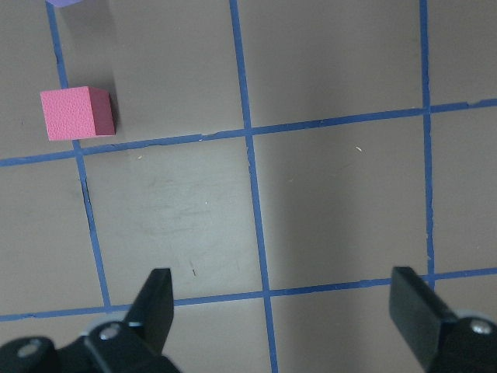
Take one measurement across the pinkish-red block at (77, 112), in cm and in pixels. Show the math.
True span ≈ 6.3 cm
Edges: (74, 87), (81, 139)
Apparent span = sqrt((81 - 74)^2 + (139 - 87)^2) = 52 px
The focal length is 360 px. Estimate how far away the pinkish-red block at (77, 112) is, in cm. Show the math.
Distance = focal length * true span / apparent span = 360 * 6.3 / 52 = 43.6 cm
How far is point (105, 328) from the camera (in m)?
0.098
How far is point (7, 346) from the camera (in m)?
0.092
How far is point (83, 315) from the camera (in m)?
0.554
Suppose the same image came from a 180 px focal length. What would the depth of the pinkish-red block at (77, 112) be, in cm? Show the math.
Distance = focal length * true span / apparent span = 180 * 6.3 / 52 = 21.8 cm
